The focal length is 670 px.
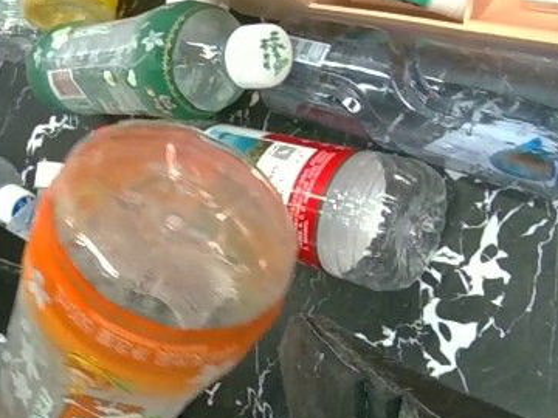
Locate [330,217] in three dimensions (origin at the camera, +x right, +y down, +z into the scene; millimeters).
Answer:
(22, 4, 322)

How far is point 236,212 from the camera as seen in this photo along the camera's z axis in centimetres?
16.0

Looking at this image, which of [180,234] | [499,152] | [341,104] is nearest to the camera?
[180,234]

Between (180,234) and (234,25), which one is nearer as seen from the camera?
(180,234)

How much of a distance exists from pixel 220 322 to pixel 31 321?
5.3cm

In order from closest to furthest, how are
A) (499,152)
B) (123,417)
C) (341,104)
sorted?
(123,417), (499,152), (341,104)

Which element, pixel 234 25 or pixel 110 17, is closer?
pixel 234 25

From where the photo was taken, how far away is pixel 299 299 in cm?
39.3

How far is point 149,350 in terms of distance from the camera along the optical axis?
0.15m

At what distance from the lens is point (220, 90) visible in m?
0.36

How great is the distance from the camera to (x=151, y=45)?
1.152 ft

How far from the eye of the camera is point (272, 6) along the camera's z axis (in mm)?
381

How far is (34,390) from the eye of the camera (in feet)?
0.59

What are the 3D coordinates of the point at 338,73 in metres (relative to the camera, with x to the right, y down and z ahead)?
(0.026, -0.064, 0.337)

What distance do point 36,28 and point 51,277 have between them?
38.7 centimetres

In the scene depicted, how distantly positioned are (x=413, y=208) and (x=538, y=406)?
10.5 cm

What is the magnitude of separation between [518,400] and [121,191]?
0.24 metres

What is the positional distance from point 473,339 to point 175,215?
0.23m

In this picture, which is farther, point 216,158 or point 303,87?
point 303,87

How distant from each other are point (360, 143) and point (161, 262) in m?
0.25

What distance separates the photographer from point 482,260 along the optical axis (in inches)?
13.62

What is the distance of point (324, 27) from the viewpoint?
35.3cm

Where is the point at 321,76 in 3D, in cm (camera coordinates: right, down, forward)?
(1.9, -6.4, 34.2)
